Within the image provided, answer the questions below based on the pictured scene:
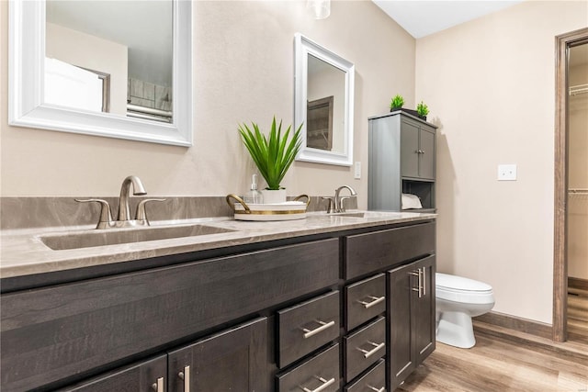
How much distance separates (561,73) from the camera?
2.18 metres

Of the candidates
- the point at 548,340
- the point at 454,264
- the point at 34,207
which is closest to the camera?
the point at 34,207

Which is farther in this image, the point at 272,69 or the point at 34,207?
the point at 272,69

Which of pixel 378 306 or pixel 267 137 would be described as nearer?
pixel 378 306

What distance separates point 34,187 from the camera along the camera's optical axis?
0.94 m

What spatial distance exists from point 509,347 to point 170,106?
2467mm

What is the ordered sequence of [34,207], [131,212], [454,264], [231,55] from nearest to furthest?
[34,207], [131,212], [231,55], [454,264]

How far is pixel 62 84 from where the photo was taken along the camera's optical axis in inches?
39.5

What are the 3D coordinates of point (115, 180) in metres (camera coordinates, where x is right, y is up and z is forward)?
(-0.61, 0.05, 1.11)

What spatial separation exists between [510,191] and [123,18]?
2614 millimetres

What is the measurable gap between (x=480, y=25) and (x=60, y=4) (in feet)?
9.18

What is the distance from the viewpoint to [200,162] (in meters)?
1.34

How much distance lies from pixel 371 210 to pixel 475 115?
1.19 metres

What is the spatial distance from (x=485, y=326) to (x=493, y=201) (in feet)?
3.09

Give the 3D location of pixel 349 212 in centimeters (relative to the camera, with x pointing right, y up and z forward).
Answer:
(33, -10, 189)

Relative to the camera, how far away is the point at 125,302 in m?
0.60

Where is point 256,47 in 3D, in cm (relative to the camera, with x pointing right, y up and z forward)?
(-18, 72, 156)

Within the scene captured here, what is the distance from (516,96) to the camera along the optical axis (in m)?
2.38

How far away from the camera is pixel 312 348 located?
101 cm

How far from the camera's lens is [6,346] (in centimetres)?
47

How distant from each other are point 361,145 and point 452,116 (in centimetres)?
100

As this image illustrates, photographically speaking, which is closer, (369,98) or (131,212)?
(131,212)

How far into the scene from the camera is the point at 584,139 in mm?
3387
